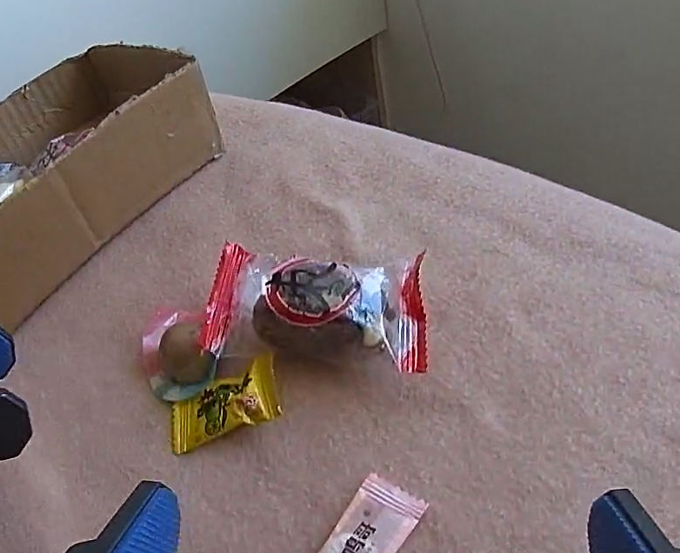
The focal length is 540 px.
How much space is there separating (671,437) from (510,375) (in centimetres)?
6.3

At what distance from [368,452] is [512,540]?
0.056m

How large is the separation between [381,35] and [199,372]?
0.694m

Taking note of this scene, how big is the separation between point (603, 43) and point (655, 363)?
1.658ft

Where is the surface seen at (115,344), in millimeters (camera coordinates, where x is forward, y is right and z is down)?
(223, -101, 28)

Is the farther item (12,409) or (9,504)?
(9,504)

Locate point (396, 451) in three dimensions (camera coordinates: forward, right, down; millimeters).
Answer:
(170, 18, 58)

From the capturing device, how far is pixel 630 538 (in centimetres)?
7.8

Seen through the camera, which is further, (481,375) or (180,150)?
(180,150)

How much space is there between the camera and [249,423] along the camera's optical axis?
179 millimetres

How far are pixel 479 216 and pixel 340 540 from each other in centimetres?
15.4

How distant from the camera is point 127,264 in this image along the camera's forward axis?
10.24 inches

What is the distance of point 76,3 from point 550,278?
0.448 meters

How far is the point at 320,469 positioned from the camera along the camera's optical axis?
170 mm

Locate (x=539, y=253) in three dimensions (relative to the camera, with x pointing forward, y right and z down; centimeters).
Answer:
(21.8, 8.5, -1.1)

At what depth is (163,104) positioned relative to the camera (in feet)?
0.867

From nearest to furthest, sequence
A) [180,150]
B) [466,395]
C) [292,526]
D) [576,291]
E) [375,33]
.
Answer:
[292,526], [466,395], [576,291], [180,150], [375,33]

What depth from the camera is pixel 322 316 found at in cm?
18.0

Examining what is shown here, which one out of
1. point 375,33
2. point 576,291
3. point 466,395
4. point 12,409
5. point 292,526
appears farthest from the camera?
point 375,33

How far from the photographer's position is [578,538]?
0.137 metres

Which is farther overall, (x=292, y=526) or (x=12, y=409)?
(x=292, y=526)

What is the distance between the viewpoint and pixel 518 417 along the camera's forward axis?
169 millimetres

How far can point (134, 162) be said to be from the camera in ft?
0.868
